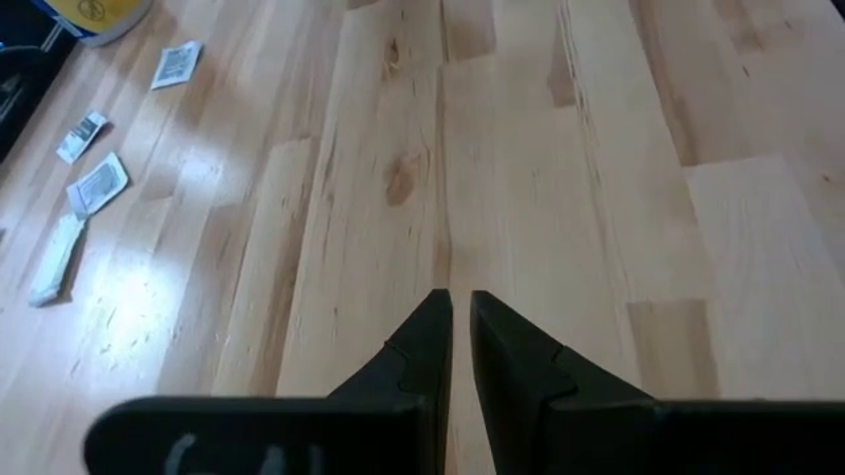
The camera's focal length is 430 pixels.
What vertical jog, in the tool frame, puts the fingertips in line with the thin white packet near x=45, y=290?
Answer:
down by 3.7 in
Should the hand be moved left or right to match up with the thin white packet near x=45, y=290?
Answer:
left
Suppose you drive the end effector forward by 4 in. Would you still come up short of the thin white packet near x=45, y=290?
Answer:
yes
